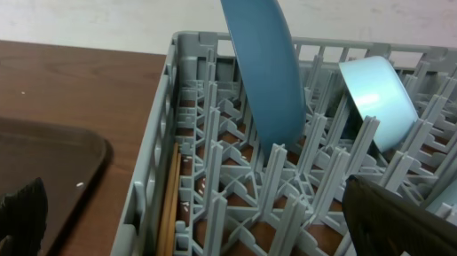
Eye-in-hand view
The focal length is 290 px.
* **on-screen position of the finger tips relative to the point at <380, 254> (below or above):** above
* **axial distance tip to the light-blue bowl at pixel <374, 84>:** 217 millimetres
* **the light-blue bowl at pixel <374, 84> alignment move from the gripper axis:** 191 millimetres to the right, then 46 millimetres down
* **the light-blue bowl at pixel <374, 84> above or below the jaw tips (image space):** above
